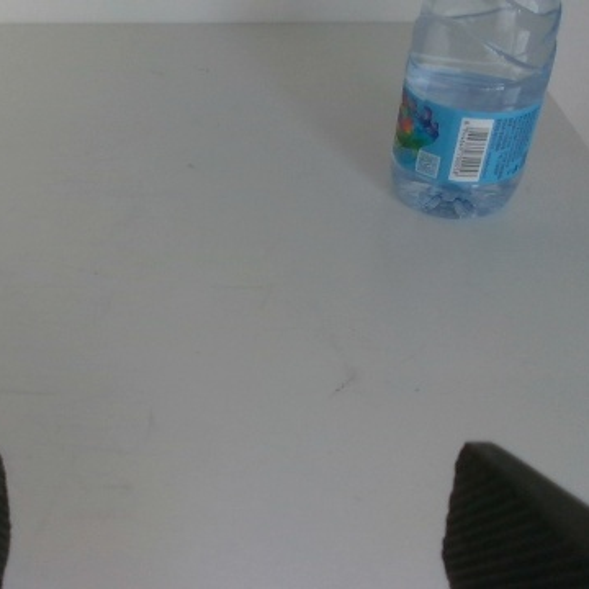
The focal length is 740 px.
- How long is a straight line from the fingertips to the bottle located at (480,59)? No need to be exact.
- 270 millimeters
